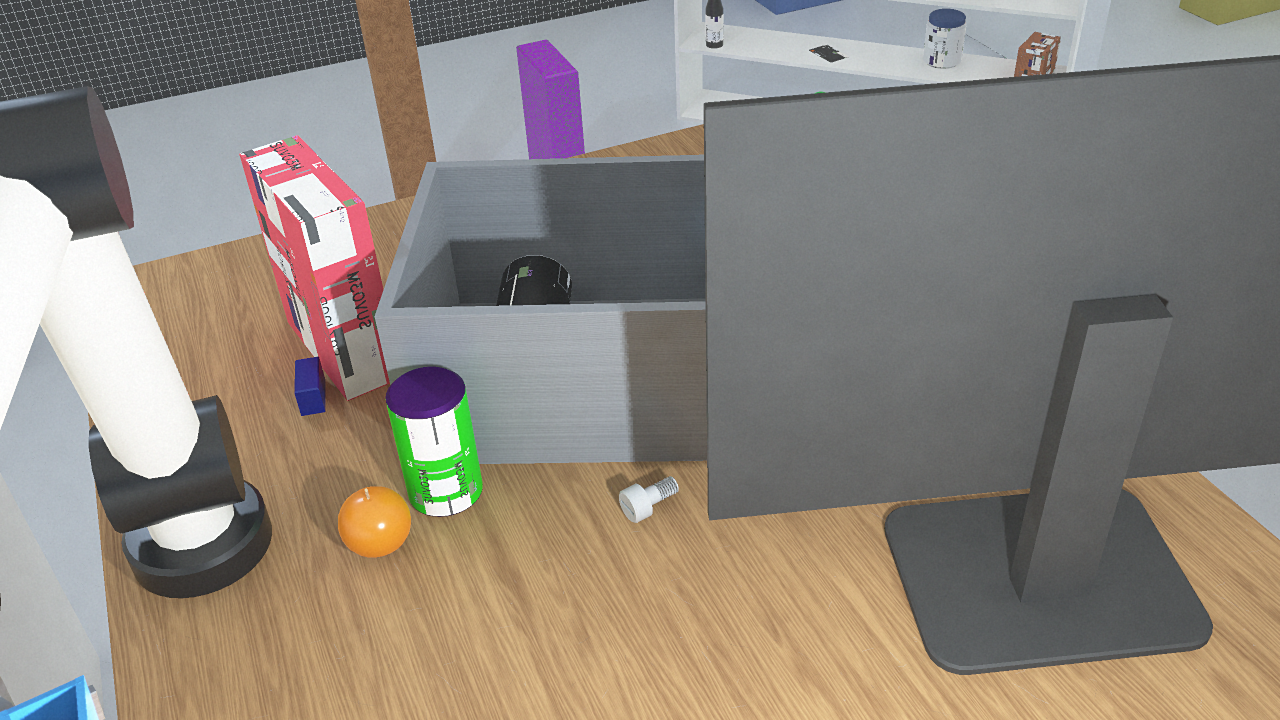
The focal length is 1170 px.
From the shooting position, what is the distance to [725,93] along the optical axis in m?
2.995

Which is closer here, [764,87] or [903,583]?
[903,583]

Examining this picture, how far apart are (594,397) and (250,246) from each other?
1.903ft

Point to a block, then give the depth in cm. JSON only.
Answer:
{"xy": [309, 386], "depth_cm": 111.8}

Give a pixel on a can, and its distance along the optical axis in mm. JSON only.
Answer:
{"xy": [435, 440], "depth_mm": 960}

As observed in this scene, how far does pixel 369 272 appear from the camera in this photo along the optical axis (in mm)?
1086

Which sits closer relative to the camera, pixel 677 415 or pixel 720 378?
pixel 720 378

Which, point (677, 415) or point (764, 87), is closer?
point (677, 415)

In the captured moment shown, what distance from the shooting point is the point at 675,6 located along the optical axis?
2.732m

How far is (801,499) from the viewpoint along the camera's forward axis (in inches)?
33.46

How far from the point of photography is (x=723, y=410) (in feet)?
2.589

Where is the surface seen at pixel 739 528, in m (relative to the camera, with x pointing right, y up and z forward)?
(0.085, -0.144, 0.994)

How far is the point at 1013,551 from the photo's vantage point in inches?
37.30

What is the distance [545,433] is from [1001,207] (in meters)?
0.480

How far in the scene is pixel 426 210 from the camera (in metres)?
1.113

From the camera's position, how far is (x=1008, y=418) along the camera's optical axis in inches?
32.24

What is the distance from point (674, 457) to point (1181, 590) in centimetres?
42.8

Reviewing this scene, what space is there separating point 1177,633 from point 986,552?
150 mm

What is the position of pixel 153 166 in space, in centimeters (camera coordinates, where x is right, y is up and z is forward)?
(-118.5, 47.1, 284.1)
